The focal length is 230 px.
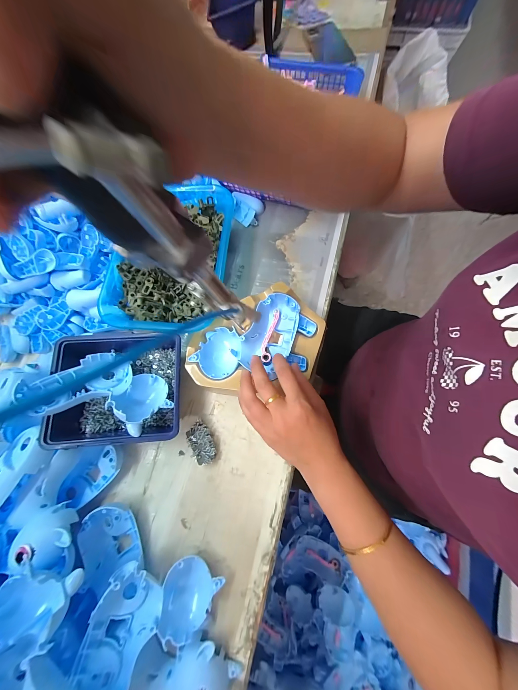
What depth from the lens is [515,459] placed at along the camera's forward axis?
13.3cm

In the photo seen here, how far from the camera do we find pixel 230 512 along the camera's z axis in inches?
12.18

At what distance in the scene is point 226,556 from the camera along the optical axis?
11.73 inches

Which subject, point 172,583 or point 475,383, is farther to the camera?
point 172,583

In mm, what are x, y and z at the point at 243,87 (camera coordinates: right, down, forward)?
(-8, -132, 118)

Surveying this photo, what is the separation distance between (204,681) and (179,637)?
4.7 cm

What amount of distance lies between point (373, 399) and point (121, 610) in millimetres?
401

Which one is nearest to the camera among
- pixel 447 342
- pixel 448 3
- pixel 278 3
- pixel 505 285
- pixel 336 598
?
pixel 505 285

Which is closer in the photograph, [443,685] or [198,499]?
[443,685]

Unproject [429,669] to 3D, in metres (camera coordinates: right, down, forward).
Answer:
(0.139, 0.264, 0.187)

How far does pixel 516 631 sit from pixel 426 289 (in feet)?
3.674

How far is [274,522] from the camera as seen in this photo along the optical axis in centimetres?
30.1

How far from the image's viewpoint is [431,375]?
0.208 m

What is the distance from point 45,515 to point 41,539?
24mm

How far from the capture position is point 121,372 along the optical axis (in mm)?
336

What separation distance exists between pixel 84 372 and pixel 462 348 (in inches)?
16.65

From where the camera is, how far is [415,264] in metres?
1.006

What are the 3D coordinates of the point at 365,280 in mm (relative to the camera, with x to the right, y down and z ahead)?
(500, -304, 1079)

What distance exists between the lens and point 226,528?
0.999ft

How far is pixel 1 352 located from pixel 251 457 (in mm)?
460

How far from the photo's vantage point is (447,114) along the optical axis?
0.198 metres

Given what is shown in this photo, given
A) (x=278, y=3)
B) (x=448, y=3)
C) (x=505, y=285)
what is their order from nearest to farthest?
(x=505, y=285) < (x=278, y=3) < (x=448, y=3)

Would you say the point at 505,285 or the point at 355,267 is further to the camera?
the point at 355,267
